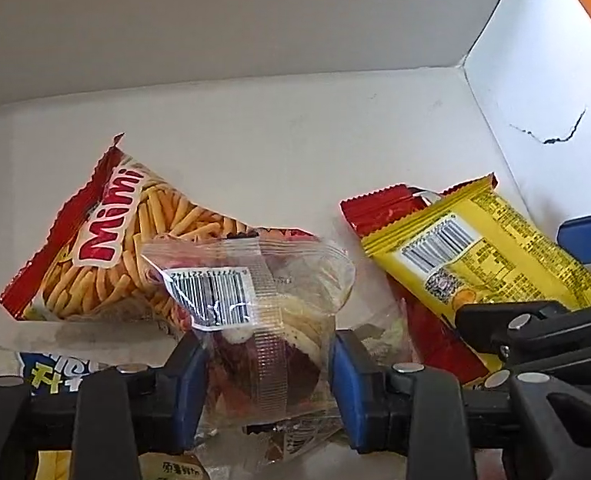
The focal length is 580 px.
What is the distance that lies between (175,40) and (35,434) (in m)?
0.204

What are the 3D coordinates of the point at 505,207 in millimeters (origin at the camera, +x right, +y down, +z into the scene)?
(89, -13, 231)

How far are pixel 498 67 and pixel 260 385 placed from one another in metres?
0.236

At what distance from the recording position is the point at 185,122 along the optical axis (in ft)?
0.883

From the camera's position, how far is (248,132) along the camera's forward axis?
0.275 meters

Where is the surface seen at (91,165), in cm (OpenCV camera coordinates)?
(-9.3, -3.4, 24.8)

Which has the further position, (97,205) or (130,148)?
(130,148)

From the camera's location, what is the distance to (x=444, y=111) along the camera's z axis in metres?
0.310

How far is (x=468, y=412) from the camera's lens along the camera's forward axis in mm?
94

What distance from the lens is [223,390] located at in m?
0.141

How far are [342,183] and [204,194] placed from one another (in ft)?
0.219

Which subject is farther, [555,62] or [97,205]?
[555,62]

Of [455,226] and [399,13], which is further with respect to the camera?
[399,13]

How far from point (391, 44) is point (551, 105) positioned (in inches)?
3.62

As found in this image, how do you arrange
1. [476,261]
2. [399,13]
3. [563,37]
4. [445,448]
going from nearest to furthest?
1. [445,448]
2. [476,261]
3. [563,37]
4. [399,13]

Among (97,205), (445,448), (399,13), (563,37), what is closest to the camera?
(445,448)

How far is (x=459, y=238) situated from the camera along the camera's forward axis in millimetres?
224

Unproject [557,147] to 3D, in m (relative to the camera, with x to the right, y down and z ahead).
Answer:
(0.132, -0.045, 0.263)

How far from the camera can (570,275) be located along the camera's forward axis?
20.7 cm

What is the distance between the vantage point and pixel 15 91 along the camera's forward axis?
0.246 meters

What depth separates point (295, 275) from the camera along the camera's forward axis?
0.502 feet

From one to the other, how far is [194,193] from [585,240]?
0.551ft

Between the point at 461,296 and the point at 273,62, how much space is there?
153 millimetres
